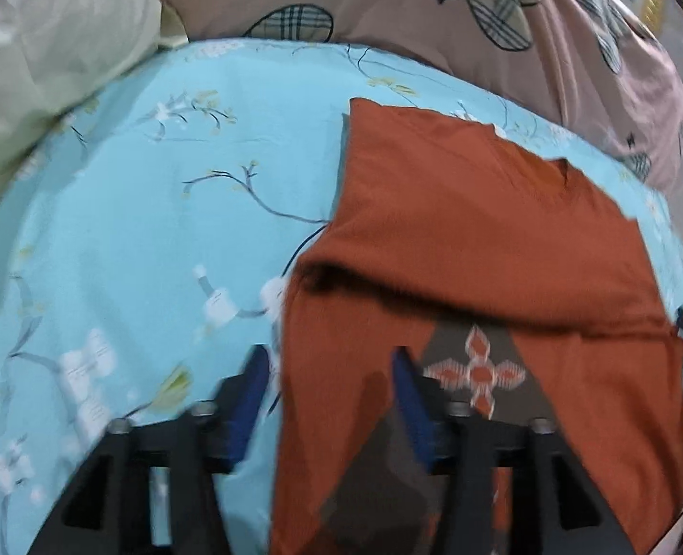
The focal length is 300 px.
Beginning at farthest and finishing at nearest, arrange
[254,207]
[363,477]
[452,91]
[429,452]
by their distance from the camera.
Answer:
[452,91], [254,207], [363,477], [429,452]

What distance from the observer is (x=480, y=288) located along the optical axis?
163mm

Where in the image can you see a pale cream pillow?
(26,74)

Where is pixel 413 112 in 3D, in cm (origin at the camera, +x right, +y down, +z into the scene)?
(7.8, -17.4, 27.4)

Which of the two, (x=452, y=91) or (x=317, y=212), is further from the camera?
(x=452, y=91)

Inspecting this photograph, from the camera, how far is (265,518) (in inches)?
3.62

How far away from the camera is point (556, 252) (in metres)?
0.198

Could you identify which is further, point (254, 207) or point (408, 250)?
point (254, 207)

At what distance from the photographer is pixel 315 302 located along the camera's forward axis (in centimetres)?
15.2

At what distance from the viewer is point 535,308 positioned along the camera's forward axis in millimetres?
167

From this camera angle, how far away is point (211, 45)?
0.296 meters

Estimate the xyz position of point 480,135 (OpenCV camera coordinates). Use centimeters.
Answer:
(16.0, -16.2, 28.5)

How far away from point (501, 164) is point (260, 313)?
0.926ft

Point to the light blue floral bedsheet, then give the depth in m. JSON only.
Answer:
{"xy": [145, 203], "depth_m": 0.170}

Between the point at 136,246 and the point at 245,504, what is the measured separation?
157mm

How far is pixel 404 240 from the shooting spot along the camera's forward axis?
0.164 m

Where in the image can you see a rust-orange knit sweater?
(480,221)

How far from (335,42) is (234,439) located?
48.2 cm

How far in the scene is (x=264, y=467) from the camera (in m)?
0.107

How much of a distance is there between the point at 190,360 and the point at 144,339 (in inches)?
1.10

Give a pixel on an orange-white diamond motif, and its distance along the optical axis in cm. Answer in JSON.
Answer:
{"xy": [478, 374], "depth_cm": 14.4}
